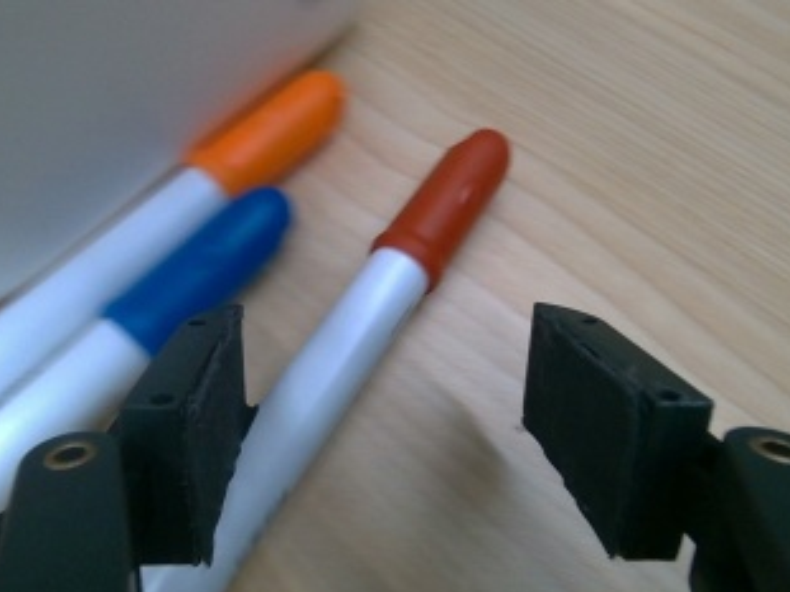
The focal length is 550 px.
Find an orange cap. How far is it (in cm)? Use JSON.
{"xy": [255, 148], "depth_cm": 12.9}
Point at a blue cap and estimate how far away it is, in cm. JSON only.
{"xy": [219, 260], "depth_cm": 11.5}
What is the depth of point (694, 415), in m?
0.063
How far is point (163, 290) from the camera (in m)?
0.110
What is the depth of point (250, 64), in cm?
12.5
